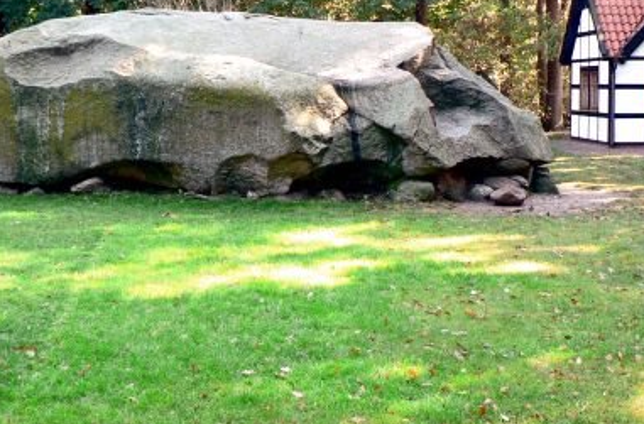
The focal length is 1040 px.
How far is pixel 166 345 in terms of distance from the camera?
7.92 m

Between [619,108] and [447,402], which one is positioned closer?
[447,402]

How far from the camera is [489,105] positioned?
16946mm

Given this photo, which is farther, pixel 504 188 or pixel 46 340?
pixel 504 188

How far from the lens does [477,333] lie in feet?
27.5

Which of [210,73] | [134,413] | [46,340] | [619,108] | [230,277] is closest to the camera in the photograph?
[134,413]

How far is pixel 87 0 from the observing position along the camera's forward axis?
3227 cm

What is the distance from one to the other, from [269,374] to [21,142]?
33.4 feet

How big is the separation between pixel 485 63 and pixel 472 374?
28764mm

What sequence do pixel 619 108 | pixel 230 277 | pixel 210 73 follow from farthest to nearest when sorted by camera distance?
pixel 619 108, pixel 210 73, pixel 230 277

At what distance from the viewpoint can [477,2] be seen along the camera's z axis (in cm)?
3573

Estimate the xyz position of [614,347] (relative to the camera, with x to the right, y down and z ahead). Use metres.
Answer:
(2.21, 1.02, 8.03)

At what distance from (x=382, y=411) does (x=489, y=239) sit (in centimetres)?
648

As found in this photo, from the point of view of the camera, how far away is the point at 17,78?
52.5 ft

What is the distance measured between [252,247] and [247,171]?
3890mm

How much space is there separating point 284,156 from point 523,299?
648cm

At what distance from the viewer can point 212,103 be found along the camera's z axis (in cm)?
1524

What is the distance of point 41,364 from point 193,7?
2324 cm

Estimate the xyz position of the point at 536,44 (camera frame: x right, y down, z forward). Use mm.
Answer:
(6983, -5450, 33821)

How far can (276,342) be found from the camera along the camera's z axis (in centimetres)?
805

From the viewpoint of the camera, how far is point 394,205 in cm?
1592

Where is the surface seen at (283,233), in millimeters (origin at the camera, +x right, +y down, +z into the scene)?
(-483, 271, 12881)
